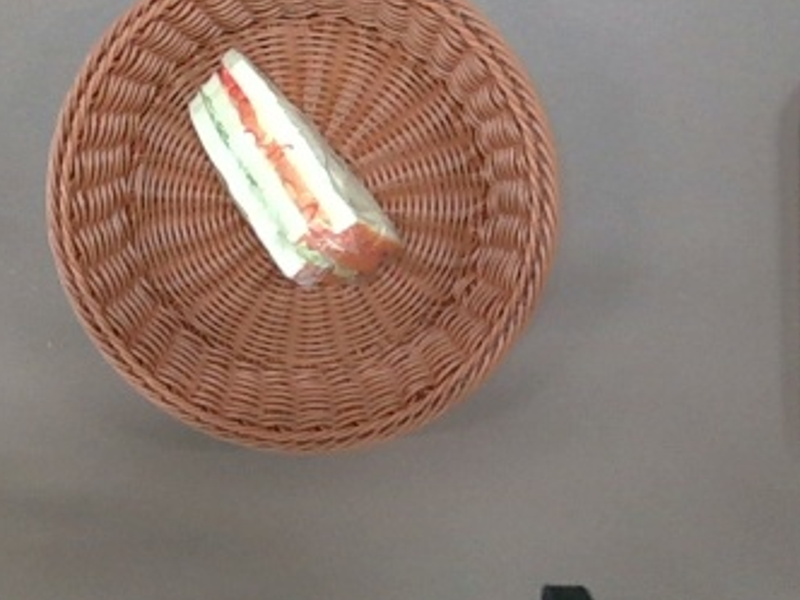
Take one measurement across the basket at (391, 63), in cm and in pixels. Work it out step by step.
Physical size ≈ 28.9 cm
Edge pixels: (49, 195), (555, 195)
Size in pixels = 555 - 49 = 506 px
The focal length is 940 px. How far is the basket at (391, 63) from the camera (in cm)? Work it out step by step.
Depth = focal length * physical size / size in pixels = 940 * 28.9 / 506 = 53.7 cm
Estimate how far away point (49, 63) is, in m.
0.575
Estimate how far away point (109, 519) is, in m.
0.640
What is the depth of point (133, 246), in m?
0.583
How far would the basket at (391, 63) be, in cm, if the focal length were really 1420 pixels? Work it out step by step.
Depth = focal length * physical size / size in pixels = 1420 * 28.9 / 506 = 81.1 cm
